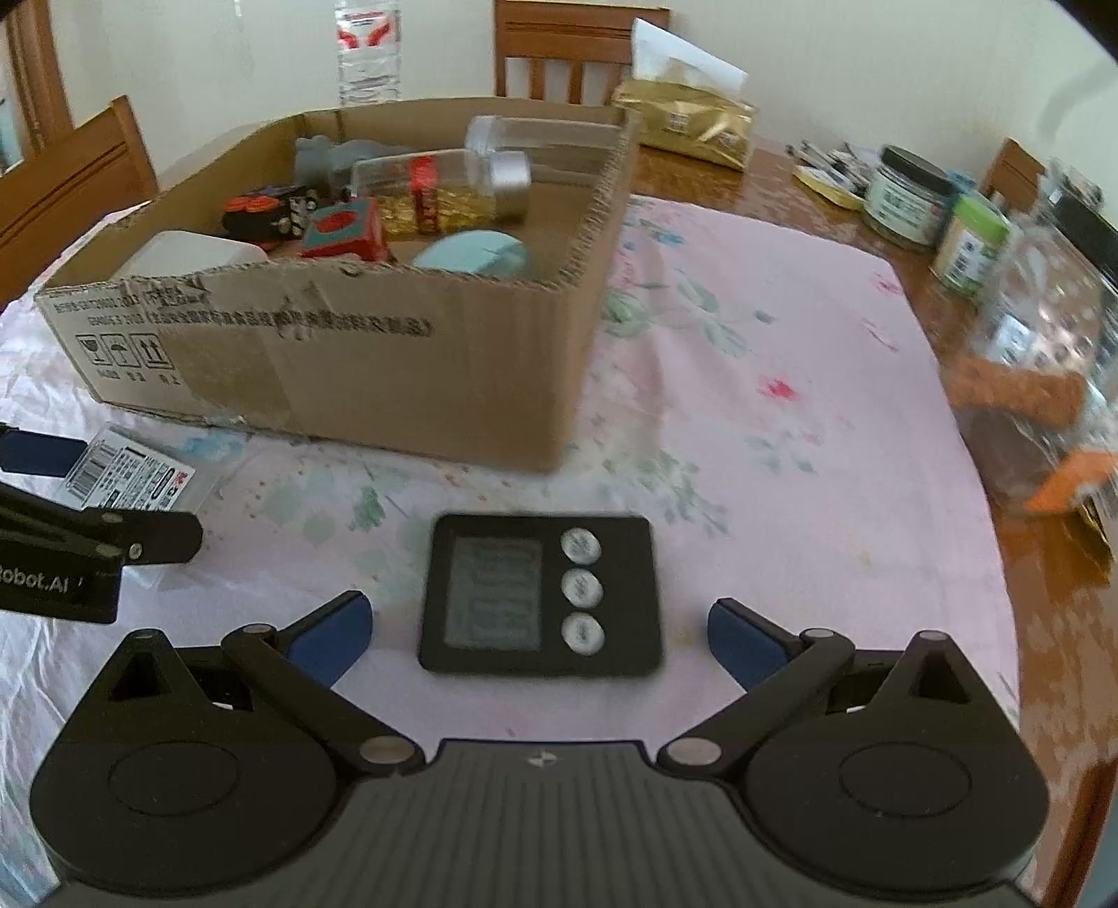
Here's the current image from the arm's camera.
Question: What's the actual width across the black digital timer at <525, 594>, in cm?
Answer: Roughly 6.8 cm

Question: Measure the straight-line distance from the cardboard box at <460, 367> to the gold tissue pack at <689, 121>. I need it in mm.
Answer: Roughly 399 mm

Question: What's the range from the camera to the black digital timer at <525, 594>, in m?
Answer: Roughly 0.148 m

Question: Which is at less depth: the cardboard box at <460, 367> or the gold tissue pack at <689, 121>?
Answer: The cardboard box

